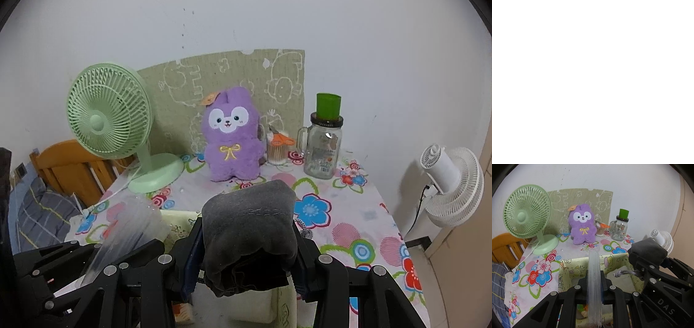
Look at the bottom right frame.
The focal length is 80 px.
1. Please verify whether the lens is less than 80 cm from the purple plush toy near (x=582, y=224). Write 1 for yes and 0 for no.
1
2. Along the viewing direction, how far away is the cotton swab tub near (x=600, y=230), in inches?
17.3 in.
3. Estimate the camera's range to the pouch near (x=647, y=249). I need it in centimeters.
9.5 cm.
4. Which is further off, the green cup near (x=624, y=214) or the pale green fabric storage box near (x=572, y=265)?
The green cup.
